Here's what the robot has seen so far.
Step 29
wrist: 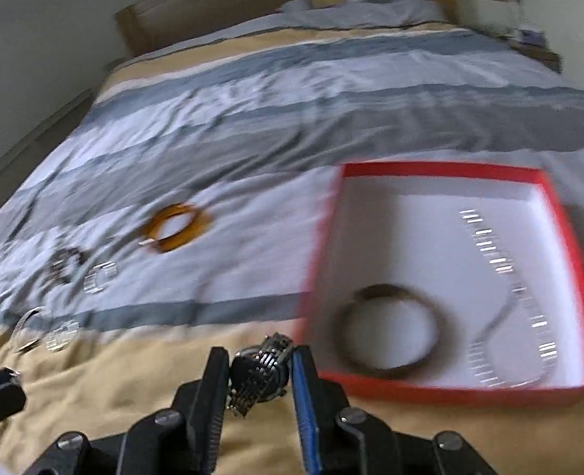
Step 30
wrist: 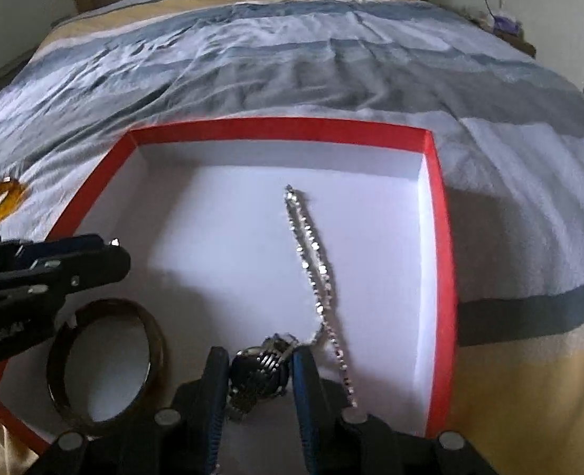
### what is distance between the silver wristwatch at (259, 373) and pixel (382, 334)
0.059 meters

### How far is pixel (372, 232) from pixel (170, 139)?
0.149 meters

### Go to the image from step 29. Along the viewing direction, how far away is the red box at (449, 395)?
0.150 meters

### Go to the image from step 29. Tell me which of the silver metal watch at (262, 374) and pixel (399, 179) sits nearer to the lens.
The silver metal watch at (262, 374)

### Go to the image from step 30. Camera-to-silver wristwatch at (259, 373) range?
0.113 meters

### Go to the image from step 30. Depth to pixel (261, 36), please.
0.496 meters

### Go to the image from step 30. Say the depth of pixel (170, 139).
0.211 meters

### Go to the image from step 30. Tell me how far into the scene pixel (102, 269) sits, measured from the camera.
0.138 meters

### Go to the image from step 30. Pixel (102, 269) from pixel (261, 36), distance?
0.520 meters

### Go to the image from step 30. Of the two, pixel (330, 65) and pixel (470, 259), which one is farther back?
Pixel (330, 65)

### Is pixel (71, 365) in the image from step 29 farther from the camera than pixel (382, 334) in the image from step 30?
Yep

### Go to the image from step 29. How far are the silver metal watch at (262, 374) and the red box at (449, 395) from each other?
0.112 meters

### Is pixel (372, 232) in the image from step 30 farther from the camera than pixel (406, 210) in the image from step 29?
Nope

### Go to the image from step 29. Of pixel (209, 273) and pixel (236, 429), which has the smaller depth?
Pixel (236, 429)

